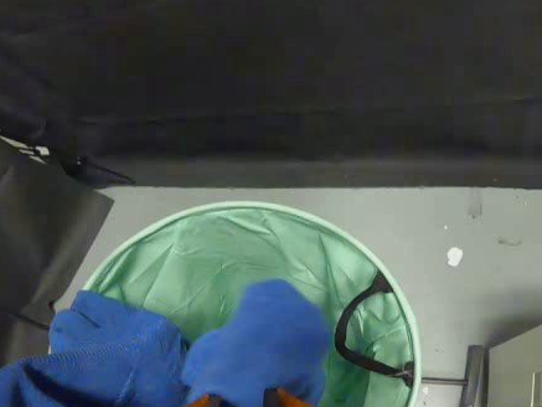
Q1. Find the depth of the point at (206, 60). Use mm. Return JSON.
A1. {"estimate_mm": 706}

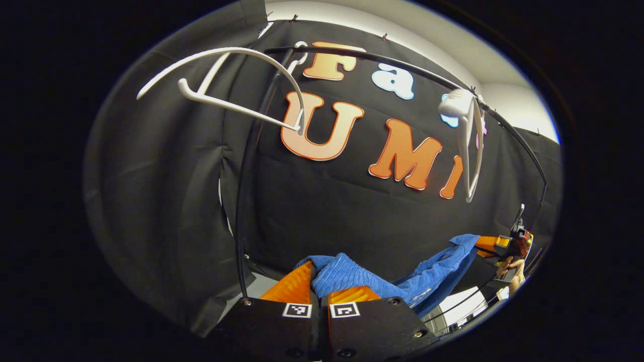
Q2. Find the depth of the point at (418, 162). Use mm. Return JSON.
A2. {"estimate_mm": 688}

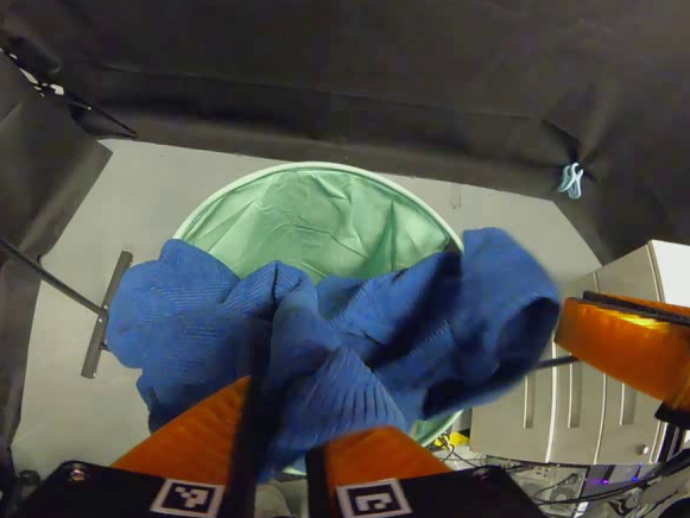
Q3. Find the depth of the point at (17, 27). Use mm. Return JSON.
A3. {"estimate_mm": 390}

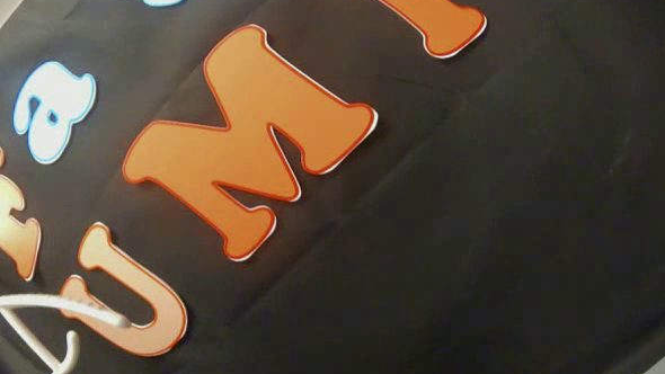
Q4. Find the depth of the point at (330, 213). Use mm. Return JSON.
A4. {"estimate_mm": 606}

